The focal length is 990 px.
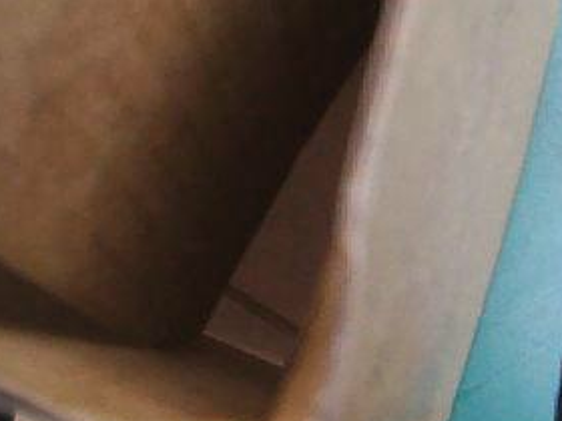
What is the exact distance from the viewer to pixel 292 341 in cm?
23.6

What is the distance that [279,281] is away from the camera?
0.240 m

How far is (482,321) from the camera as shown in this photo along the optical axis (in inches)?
9.19

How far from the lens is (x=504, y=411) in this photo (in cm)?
22.9
